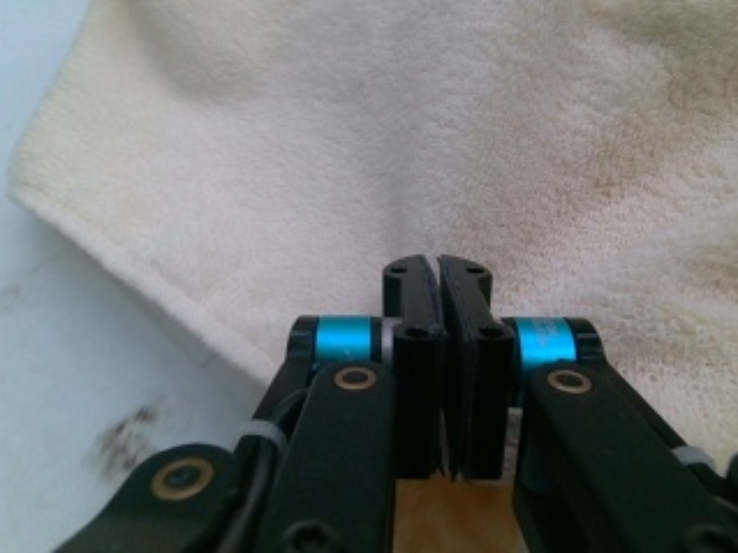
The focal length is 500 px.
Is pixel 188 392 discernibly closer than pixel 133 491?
No

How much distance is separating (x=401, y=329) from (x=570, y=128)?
106 mm

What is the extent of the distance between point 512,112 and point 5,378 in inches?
7.13

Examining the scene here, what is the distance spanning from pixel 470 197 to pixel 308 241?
5.6 cm

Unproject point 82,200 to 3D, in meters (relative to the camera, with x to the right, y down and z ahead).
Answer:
(-0.098, -0.026, 0.174)

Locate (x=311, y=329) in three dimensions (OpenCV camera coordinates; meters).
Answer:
(-0.010, 0.009, 0.090)

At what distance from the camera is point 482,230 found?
0.156 m

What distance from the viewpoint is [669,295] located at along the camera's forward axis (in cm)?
12.6

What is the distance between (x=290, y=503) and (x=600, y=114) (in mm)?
147

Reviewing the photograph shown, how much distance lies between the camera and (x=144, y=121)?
0.191 metres

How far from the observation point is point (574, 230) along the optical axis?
14.9 cm

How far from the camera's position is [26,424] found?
153 millimetres

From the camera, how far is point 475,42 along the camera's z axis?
16.3 cm

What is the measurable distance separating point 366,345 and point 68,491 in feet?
0.365

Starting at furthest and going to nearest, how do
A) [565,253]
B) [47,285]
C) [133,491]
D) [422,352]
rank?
1. [47,285]
2. [565,253]
3. [422,352]
4. [133,491]

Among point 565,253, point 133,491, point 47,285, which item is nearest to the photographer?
point 133,491

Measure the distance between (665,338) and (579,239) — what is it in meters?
0.039

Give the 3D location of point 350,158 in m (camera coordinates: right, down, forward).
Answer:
(-0.006, -0.042, 0.178)

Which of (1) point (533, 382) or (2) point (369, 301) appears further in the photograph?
(2) point (369, 301)

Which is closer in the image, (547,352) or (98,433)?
(547,352)

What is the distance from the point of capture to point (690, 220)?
0.441ft

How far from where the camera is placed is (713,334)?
116 mm

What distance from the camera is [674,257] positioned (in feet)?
0.428
